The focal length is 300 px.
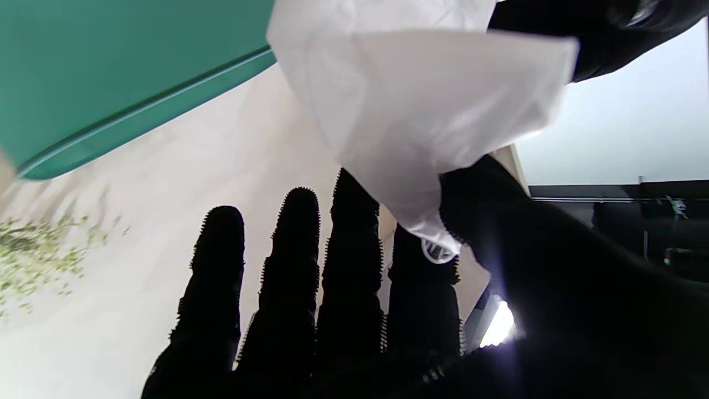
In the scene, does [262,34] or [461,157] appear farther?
[262,34]

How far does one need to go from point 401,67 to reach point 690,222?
370.9cm

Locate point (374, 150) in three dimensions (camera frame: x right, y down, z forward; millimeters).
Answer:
(10, -15, 96)

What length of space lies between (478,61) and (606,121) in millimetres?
2805

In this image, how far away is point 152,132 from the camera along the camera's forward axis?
20.39 inches

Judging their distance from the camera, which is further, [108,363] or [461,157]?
[108,363]

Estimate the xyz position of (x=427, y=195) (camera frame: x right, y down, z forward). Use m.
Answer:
(0.026, -0.001, 0.096)

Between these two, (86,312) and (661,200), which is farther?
(661,200)

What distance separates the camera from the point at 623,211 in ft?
9.030

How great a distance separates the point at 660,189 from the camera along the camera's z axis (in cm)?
262.1

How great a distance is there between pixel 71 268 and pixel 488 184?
602 millimetres

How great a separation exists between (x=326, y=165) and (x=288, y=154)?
0.091 m

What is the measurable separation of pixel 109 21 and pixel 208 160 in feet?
1.361

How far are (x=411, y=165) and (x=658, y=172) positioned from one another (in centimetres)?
355.4

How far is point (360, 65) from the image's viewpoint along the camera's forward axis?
92 mm

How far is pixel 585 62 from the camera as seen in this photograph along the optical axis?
0.194 m

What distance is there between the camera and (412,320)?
0.297 feet

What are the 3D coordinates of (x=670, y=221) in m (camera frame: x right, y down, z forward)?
(2.781, 0.198, 2.530)

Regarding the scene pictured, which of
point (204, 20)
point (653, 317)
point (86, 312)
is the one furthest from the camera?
point (86, 312)

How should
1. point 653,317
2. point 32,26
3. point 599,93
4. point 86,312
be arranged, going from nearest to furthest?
point 653,317 → point 32,26 → point 86,312 → point 599,93

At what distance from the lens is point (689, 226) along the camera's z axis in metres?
2.448

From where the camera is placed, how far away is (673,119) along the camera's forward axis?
6.572ft

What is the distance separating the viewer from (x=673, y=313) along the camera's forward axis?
0.043 metres
